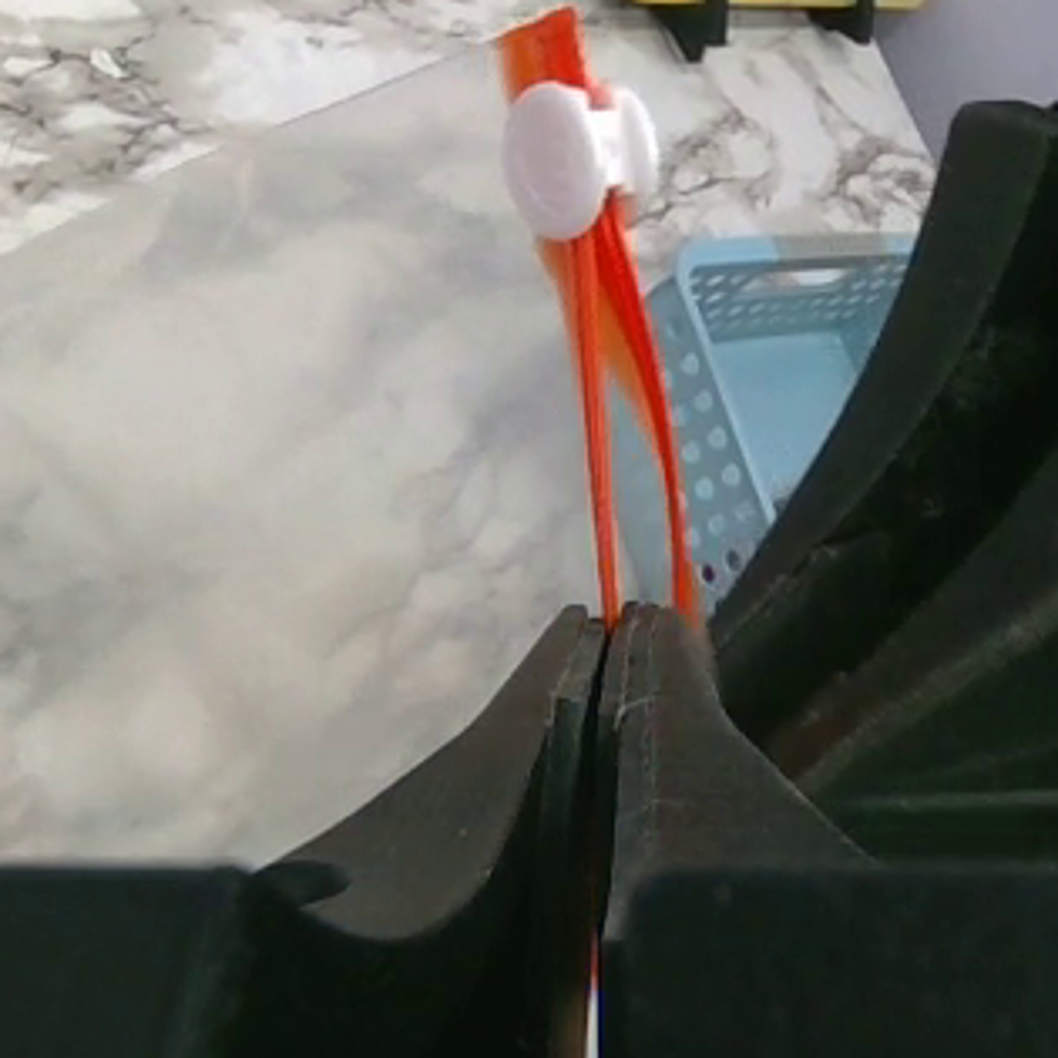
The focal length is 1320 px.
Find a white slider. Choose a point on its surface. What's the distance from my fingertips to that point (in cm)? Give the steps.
Where the fingertips would meet: at (613, 635), depth ≈ 14.9 cm
White slider: at (572, 152), depth ≈ 13.1 cm
Forward = object depth − fingertip depth = 13.1 − 14.9 = -1.8 cm
Right of the fingertips ≈ -0.3 cm
Down from the fingertips ≈ -5.0 cm
Distance = √(forward² + right² + down²) = √((-1.8)² + (-0.3)² + (-5.0)²) = 5.3 cm
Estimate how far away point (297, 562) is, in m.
0.436
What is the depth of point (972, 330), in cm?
17.0
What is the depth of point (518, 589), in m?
0.493
